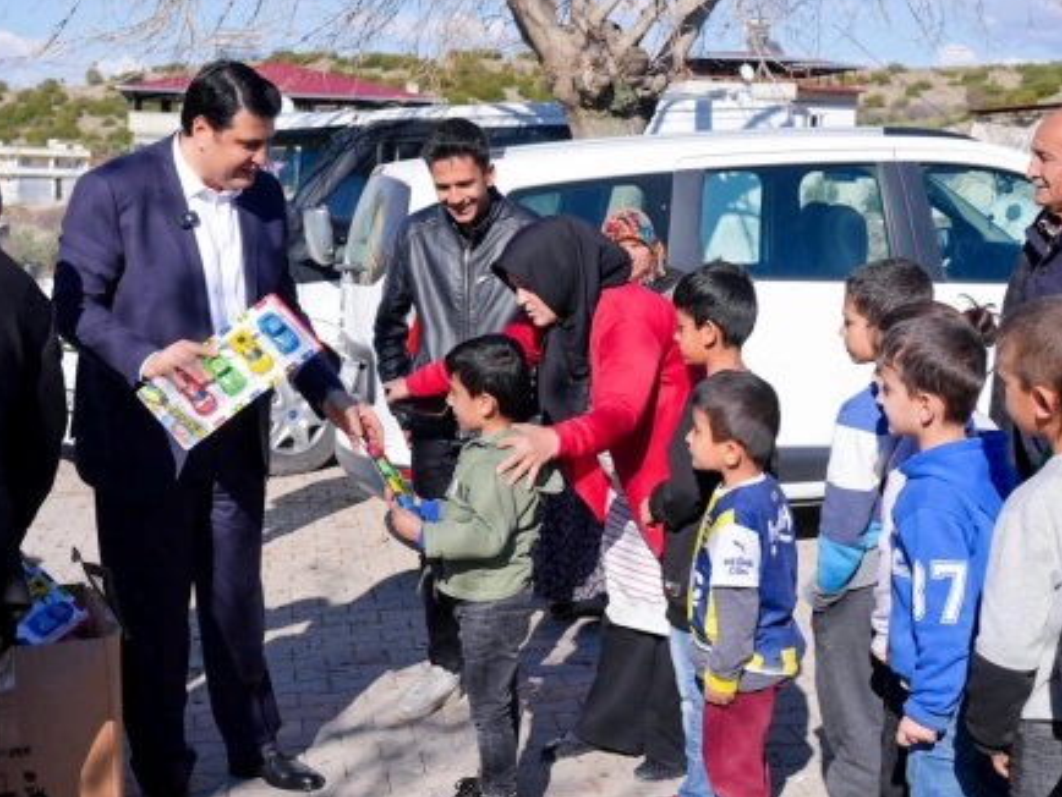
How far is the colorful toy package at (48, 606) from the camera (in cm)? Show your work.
Endpoints: (26, 555), (26, 645)
Physical size ≈ 26.6 cm
Size in pixels = 645 - 555 = 90 px
Focal length ≈ 1520 px
Depth = focal length · physical size / size in pixels = 1520 · 26.6 / 90 = 449.2 cm
